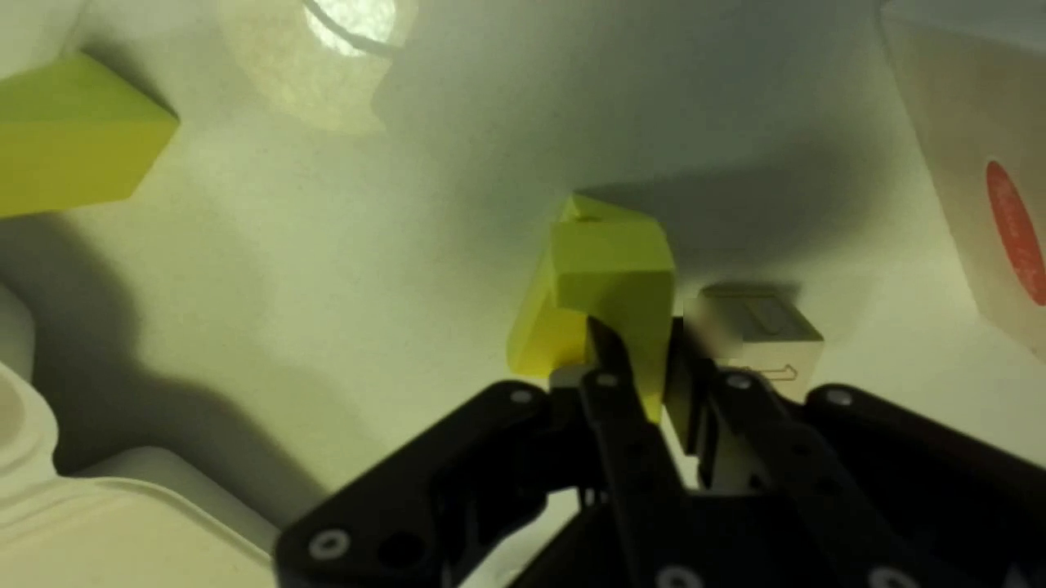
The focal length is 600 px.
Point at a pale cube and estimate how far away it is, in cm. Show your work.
Pixel: (780, 358)
Edges: (694, 299), (818, 360)
Size in pixels = sqrt((818 - 694)^2 + (360 - 299)^2) = 138 px
True size ≈ 4.2 cm
Depth = focal length * true size / size in pixels = 600 * 4.2 / 138 = 18.3 cm
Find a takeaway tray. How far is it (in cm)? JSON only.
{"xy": [138, 539], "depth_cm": 23.1}
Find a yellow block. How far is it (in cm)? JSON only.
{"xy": [613, 273], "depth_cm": 14.8}
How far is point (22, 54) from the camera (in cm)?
14.3
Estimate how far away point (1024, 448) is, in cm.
27.3
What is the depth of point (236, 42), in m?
0.147
